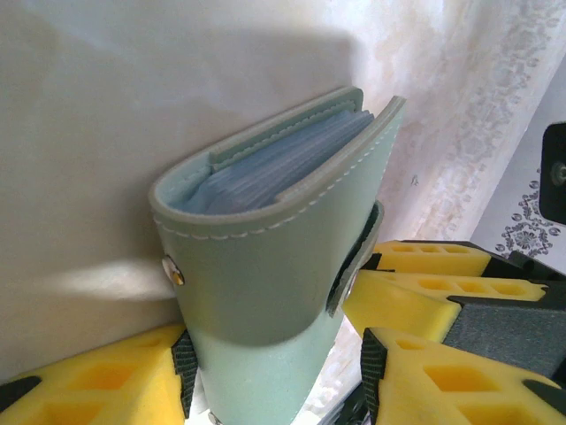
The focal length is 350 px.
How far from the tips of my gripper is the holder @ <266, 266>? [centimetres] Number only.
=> 3.5
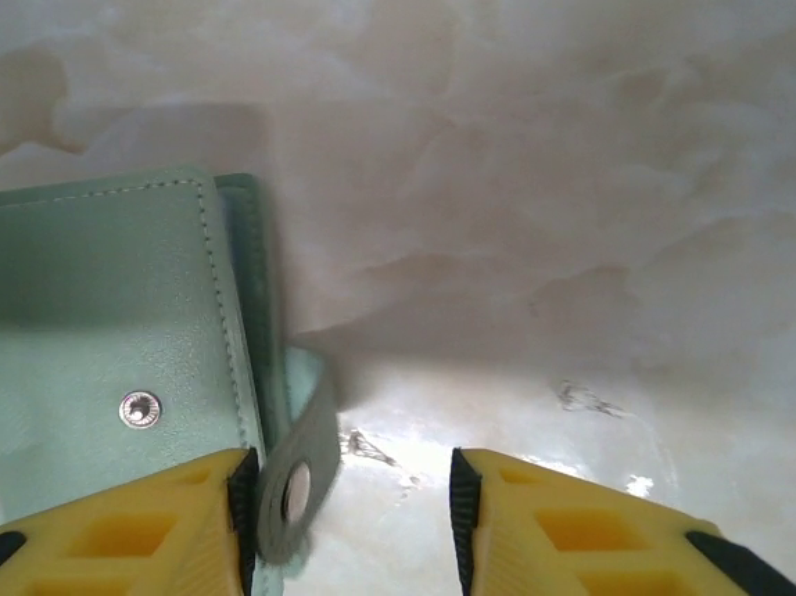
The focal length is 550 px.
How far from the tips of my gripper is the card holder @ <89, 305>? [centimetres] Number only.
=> 6.5
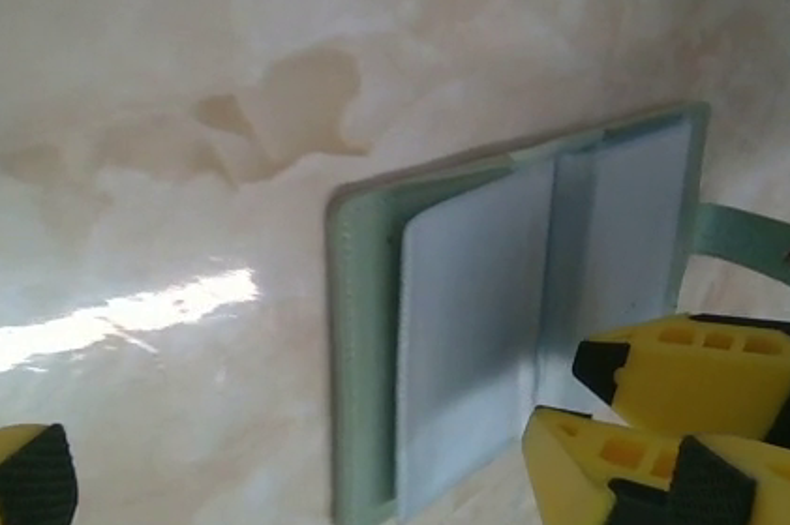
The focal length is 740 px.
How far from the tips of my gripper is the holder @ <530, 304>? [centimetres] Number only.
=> 13.6
